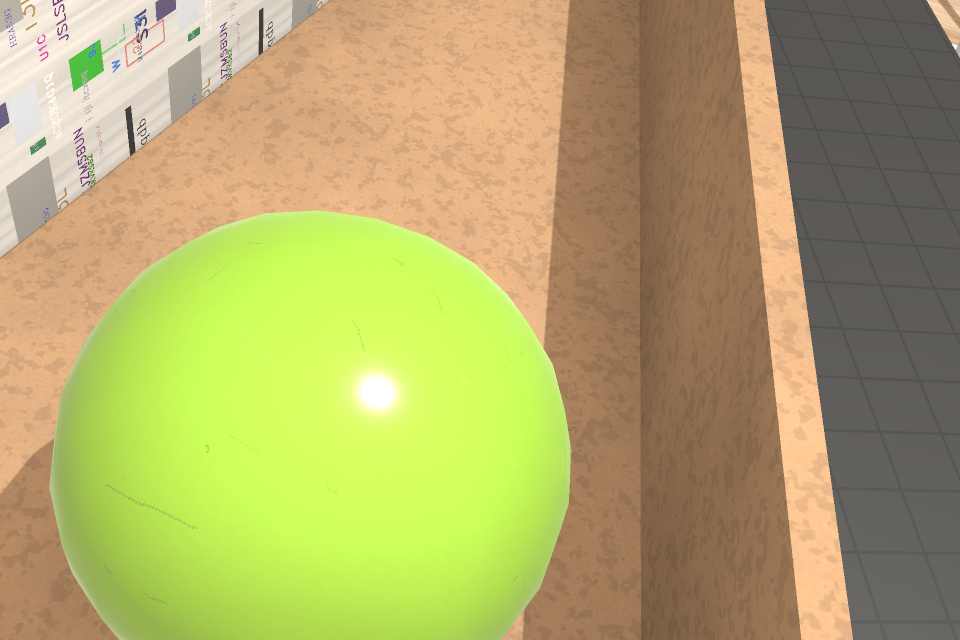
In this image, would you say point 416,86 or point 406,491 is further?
point 416,86

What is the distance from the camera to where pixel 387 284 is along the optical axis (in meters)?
0.149

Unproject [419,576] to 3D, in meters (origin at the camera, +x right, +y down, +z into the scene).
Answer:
(-0.008, 0.033, 0.142)

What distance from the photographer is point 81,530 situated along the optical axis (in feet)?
0.486

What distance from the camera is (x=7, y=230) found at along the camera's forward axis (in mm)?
240

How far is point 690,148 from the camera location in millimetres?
241

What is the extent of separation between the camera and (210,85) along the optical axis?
0.942ft

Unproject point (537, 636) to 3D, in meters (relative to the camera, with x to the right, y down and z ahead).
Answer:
(0.011, 0.060, 0.205)

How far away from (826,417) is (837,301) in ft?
0.130

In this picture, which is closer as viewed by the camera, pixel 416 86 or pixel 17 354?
pixel 17 354

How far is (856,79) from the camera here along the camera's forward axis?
349mm

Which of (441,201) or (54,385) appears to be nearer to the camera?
(54,385)

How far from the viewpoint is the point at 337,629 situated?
5.59 inches

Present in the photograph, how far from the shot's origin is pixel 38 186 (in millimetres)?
242

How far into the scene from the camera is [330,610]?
140 mm

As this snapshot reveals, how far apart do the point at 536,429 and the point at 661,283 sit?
0.100m

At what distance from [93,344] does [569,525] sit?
0.348ft

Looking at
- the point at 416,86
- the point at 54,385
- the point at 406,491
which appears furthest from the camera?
the point at 416,86

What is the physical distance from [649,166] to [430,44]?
0.080m

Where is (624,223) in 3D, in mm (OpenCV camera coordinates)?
(38, -25, 283)

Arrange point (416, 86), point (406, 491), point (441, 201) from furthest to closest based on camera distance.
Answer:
point (416, 86) > point (441, 201) > point (406, 491)

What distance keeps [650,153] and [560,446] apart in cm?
14.3

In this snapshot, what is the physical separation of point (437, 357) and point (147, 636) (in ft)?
0.183
